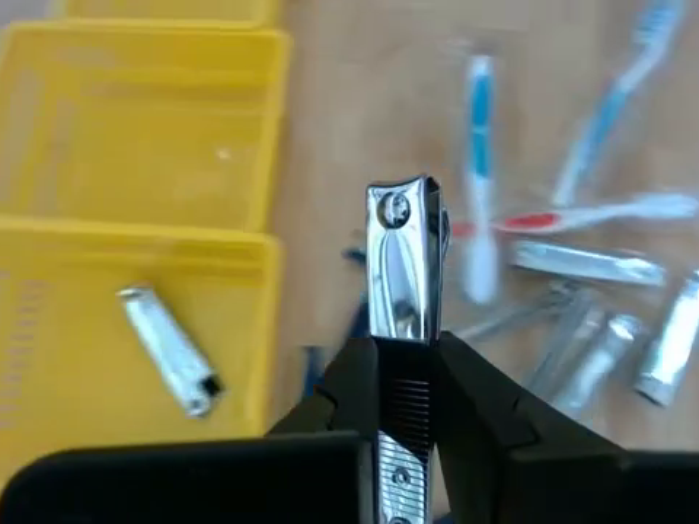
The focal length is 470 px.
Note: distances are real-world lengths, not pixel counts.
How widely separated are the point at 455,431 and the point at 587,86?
27.6cm

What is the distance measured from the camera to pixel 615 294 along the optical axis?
0.807 ft

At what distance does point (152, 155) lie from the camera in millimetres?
286

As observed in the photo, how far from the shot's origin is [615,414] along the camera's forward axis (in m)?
0.233

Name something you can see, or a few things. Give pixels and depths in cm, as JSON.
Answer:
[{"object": "nail clipper", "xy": [171, 350], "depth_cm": 24.4}]

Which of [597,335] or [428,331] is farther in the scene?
[597,335]

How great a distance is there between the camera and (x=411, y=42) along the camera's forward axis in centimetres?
29.9

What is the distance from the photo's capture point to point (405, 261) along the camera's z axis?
0.096 meters

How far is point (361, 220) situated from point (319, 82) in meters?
0.096

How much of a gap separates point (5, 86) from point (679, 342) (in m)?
0.382

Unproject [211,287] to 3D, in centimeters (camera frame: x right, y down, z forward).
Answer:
(-7.4, 1.4, 25.6)

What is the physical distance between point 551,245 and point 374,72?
0.150m

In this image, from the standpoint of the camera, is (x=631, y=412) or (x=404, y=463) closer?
(x=404, y=463)

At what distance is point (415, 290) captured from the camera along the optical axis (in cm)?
9.5

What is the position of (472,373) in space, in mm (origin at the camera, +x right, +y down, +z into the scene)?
(22, 20, 82)

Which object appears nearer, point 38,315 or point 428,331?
point 428,331

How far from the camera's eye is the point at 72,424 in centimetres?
24.5

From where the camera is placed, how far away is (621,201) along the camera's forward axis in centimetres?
26.0
